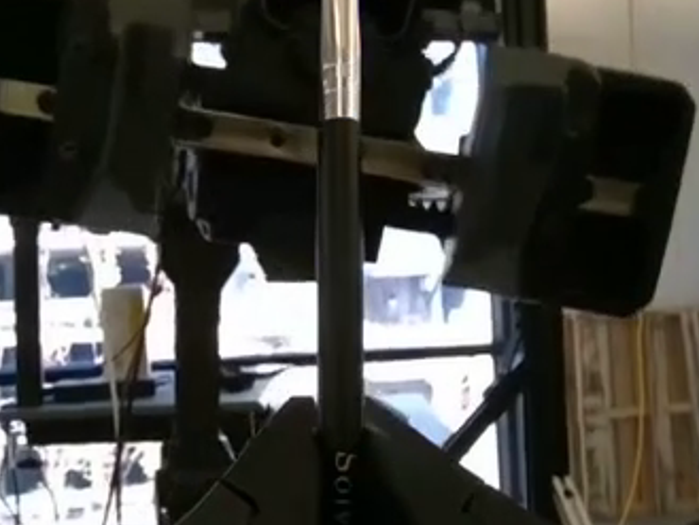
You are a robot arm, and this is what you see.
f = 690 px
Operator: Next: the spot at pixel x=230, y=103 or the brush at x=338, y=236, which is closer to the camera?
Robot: the brush at x=338, y=236
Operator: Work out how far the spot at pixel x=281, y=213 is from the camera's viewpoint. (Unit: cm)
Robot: 19.6cm
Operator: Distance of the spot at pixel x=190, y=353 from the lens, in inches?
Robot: 23.5in
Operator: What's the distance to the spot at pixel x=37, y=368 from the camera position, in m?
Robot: 1.147m
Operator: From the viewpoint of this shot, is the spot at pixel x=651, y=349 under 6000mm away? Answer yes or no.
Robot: yes
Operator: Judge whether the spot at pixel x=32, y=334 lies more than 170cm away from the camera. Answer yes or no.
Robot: no
